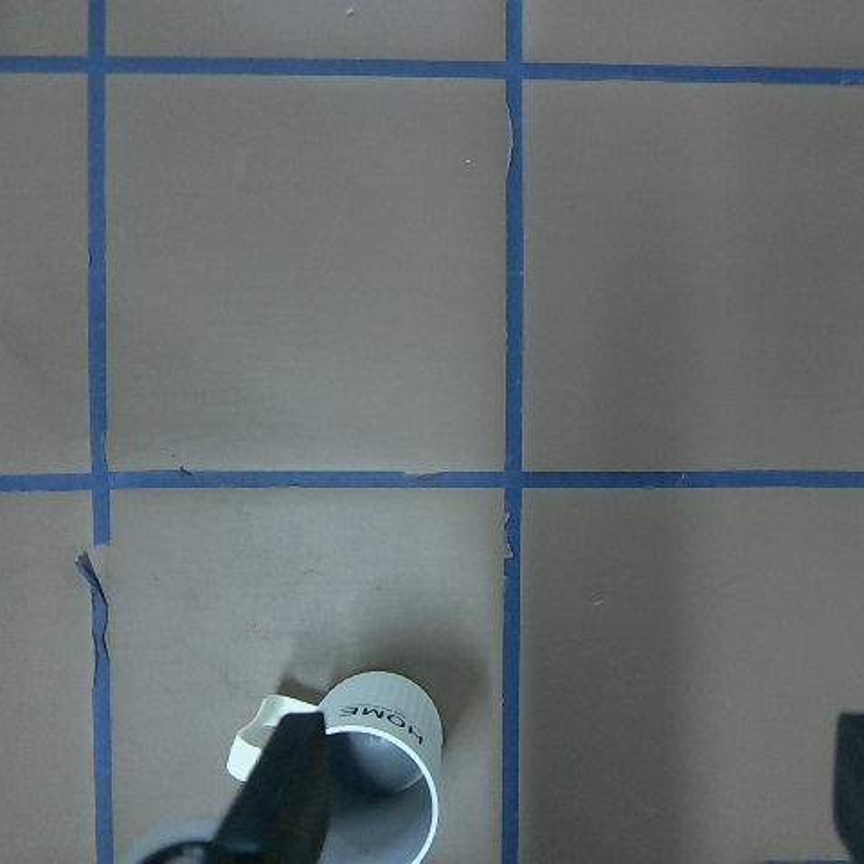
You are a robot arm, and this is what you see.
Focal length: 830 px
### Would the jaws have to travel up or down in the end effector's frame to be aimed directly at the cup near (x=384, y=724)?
down

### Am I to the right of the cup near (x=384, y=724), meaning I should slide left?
yes

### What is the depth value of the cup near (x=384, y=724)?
41.2 centimeters

